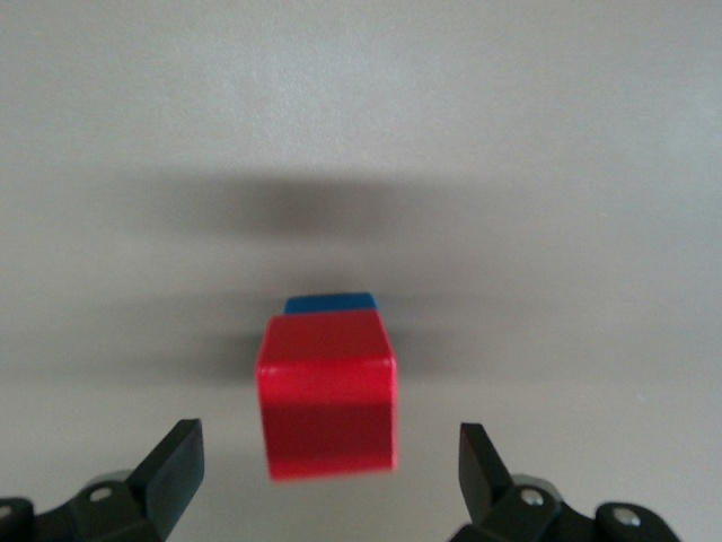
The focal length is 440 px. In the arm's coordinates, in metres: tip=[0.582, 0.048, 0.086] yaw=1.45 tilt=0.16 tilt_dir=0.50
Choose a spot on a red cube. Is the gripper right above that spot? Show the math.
Red cube: pixel (329, 393)
Where the gripper would land: (335, 431)
Gap right in the picture ≈ -0.001 m
Gap up in the picture ≈ 0.018 m
Picture right, in the arm's axes = (cos(yaw), sin(yaw)) = (cos(1.45), sin(1.45)) = (0.121, 0.993)
Picture up, in the arm's axes = (-sin(yaw), cos(yaw)) = (-0.993, 0.121)
Move = gap right × picture right + gap up × picture up = -0.001 × (0.121, 0.993) + 0.018 × (-0.993, 0.121) = (-0.018, 0.001) m
Target = tip + move = (0.582, 0.048) + (-0.018, 0.001) = (0.564, 0.049) m
Distance to move = √((-0.018)² + 0.001²) = 0.018 m
Lined up (within 0.02 m)? 0.018 < 0.02, so yes
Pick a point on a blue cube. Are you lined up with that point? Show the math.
Blue cube: pixel (329, 302)
Where the gripper would land: (335, 431)
Gap right in the picture ≈ 0.001 m
Gap up in the picture ≈ 0.024 m
Picture right, in the arm's axes = (cos(yaw), sin(yaw)) = (cos(1.45), sin(1.45)) = (0.121, 0.993)
Picture up, in the arm's axes = (-sin(yaw), cos(yaw)) = (-0.993, 0.121)
Move = gap right × picture right + gap up × picture up = 0.001 × (0.121, 0.993) + 0.024 × (-0.993, 0.121) = (-0.024, 0.004) m
Target = tip + move = (0.582, 0.048) + (-0.024, 0.004) = (0.558, 0.052) m
Distance to move = √((-0.024)² + 0.004²) = 0.024 m
Lined up (within 0.02 m)? 0.024 ≥ 0.02, so no
